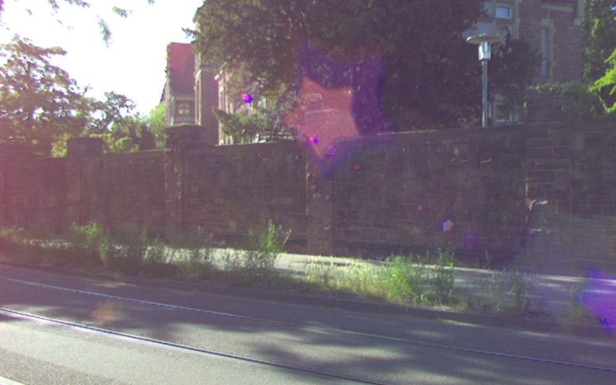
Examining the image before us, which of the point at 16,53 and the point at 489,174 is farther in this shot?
the point at 16,53

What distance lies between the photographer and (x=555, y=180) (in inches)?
394

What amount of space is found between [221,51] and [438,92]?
19.7 ft

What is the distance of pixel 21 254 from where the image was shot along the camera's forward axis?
1523cm

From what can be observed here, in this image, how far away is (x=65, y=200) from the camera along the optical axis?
2065 cm

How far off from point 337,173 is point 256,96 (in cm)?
1107

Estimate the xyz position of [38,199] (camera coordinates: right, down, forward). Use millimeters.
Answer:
(-8064, 195, 21781)

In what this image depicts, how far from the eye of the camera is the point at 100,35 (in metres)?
20.4

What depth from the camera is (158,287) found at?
1102 cm

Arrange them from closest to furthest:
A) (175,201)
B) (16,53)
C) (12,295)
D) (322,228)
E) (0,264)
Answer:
(12,295) → (322,228) → (0,264) → (175,201) → (16,53)

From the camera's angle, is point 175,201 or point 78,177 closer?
point 175,201

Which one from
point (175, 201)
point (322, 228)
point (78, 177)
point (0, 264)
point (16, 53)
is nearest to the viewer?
point (322, 228)

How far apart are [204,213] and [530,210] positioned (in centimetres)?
818

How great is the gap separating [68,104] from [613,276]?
4258 centimetres

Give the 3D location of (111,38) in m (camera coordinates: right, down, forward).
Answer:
(-5.64, -4.36, 20.49)

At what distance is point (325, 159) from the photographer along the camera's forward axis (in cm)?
1336

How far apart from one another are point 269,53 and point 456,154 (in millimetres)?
10043

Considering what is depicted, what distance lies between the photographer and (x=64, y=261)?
13847 millimetres

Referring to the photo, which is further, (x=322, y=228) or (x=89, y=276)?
(x=322, y=228)

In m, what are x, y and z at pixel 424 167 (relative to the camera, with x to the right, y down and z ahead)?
(2.05, -0.42, 11.82)

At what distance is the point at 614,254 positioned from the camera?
31.1ft

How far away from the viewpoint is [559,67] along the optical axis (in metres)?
36.2

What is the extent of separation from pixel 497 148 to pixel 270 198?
5.42 metres
